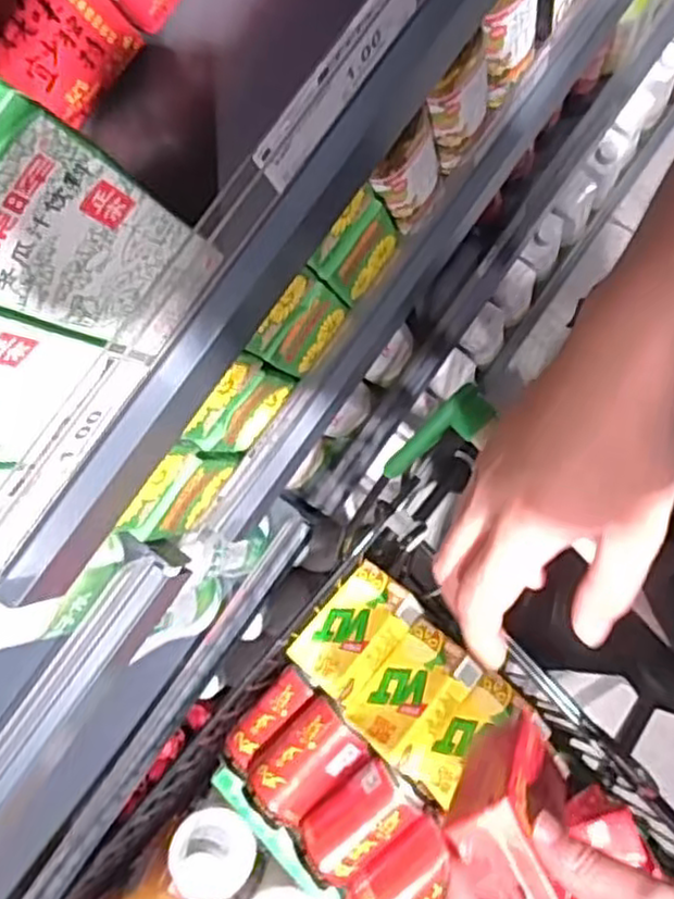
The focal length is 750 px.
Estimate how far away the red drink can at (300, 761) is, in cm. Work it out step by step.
Opposite edges: (257, 809), (345, 723)
Actual span ≈ 11.8 cm
Span in pixels = √((345 - 257)² + (809 - 723)²) = 123 px
Depth = focal length × actual span / span in pixels = 750 × 11.8 / 123 = 72.0 cm
